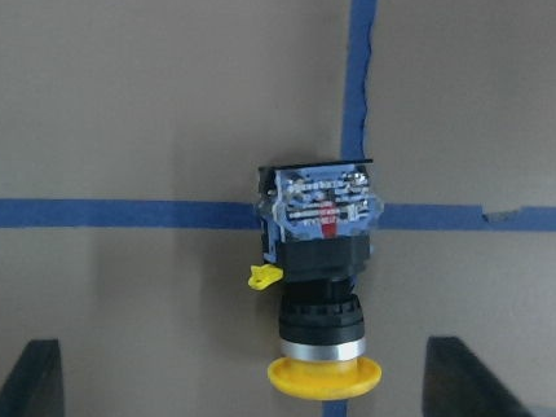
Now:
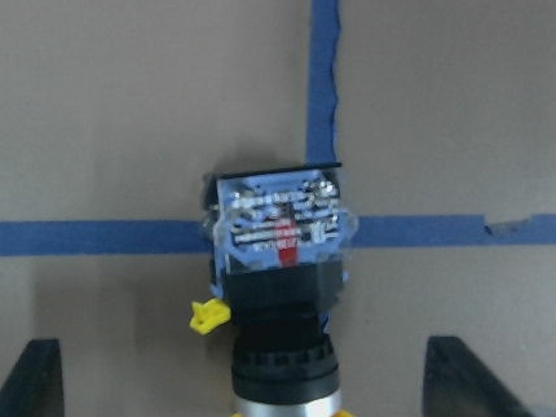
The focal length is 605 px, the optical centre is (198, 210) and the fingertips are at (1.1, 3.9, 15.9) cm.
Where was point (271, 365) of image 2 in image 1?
[313, 314]
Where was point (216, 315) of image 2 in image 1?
[271, 275]
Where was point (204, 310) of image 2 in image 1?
[261, 271]
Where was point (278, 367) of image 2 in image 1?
[318, 316]
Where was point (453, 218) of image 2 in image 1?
[457, 207]
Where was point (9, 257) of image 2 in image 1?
[104, 228]
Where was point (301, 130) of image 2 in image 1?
[338, 132]
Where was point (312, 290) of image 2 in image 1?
[346, 258]
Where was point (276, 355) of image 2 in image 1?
[317, 307]
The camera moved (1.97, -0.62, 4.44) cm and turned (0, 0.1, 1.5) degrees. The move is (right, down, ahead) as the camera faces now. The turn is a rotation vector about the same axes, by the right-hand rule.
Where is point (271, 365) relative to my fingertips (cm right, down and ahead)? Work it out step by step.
Same point in image 1: (313, 314)
Lens distortion: small
With the camera's turn undone = (313, 314) rotated by (0, -0.1, -1.5) degrees = (315, 311)
Disparity in y = 311 − 365 = -54 px
Pixels from centre = 311 − 210 = 101 px
Depth = (focal length × move down − pixels from centre × move ahead) ÷ disparity = (605 × (-0.62) − 101 × 4.44) ÷ (-54) = (-375.1 − 448.44) ÷ (-54) = -823.54 ÷ (-54) = 15.3 cm
Right of the camera = (x − centre x) × depth ÷ focal length = (271 − 198) × 15.3 ÷ 605 = 1.8 cm
Down from the camera = (y − centre y) × depth ÷ focal length = (365 − 210) × 15.3 ÷ 605 = 3.9 cm
Offset = (right, down, depth) − fingertips = (1.8, 3.9, 15.3) − (1.1, 3.9, 15.9) = (0.7, 0.0, -0.6) cm
Between the fingers? yes
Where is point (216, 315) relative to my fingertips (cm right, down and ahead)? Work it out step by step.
Same point in image 1: (271, 275)
Lens distortion: small
With the camera's turn undone = (271, 275) rotated by (0, -0.1, -1.5) degrees = (272, 273)
Disparity in x = 272 − 216 = 56 px
Pixels from centre = 272 − 198 = 74 px
Depth = (focal length × move right − pixels from centre × move ahead) ÷ disparity = (605 × 1.97 − 74 × 4.44) ÷ 56 = (1191.85 − 328.56) ÷ 56 = 863.29 ÷ 56 = 15.4 cm
Right of the camera = (x − centre x) × depth ÷ focal length = (216 − 198) × 15.4 ÷ 605 = 0.5 cm
Down from the camera = (y − centre y) × depth ÷ focal length = (315 − 210) × 15.4 ÷ 605 = 2.7 cm
Offset = (right, down, depth) − fingertips = (0.5, 2.7, 15.4) − (1.1, 3.9, 15.9) = (-0.6, -1.2, -0.5) cm
Between the fingers? maybe
